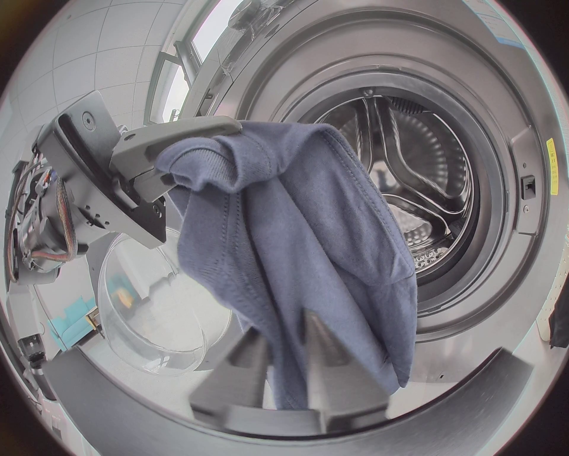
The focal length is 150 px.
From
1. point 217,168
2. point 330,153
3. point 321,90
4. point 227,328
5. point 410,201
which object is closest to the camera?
point 217,168

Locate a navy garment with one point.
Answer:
(309, 226)

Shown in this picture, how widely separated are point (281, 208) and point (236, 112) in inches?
8.14

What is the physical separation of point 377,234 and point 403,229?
16.47 inches

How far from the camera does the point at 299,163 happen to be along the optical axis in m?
0.087

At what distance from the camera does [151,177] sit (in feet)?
0.218

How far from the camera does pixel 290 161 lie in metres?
0.082

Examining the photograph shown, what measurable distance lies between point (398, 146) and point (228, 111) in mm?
374

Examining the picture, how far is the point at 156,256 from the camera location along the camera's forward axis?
0.197 m

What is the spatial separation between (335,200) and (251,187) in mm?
49

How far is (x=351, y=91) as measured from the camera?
0.360 ft

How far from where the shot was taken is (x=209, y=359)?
258 millimetres

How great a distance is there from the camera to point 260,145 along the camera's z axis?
0.074 meters

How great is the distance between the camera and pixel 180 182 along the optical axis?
6.8cm

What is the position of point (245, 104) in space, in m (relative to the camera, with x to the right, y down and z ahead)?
(-0.056, -0.174, 0.179)

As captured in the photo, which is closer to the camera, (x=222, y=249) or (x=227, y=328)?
(x=222, y=249)

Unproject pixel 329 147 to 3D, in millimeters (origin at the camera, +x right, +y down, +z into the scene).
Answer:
(26, -47, 82)

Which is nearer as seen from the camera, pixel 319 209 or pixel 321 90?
pixel 319 209
